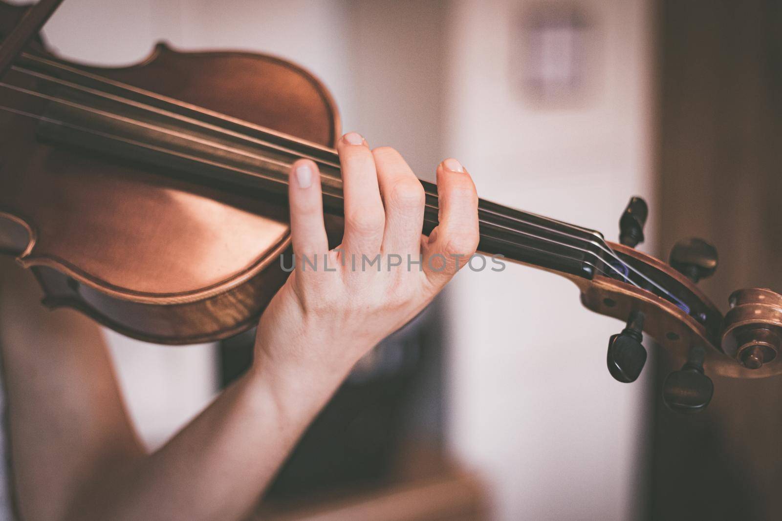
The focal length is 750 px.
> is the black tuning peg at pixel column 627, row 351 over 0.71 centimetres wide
yep
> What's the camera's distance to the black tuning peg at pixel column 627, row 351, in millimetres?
356 millimetres.
